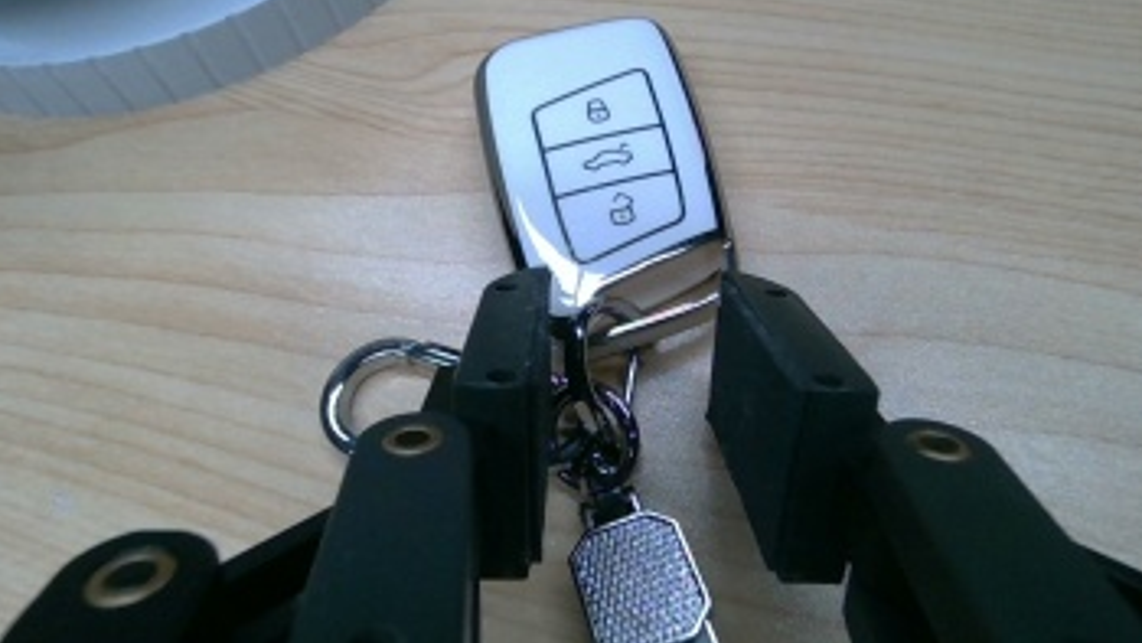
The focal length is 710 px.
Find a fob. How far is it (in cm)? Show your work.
Position in the image: (598, 158)
Edge pixels: (504, 213), (709, 156)
Size in the image = √((709 - 504)² + (213 - 156)²) = 213 px
Physical size ≈ 3.6 cm
Distance from the camera = focal length · physical size / size in the image = 710 · 3.6 / 213 = 12.0 cm
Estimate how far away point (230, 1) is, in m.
0.152
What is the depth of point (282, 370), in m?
0.126
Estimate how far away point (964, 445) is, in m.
0.068
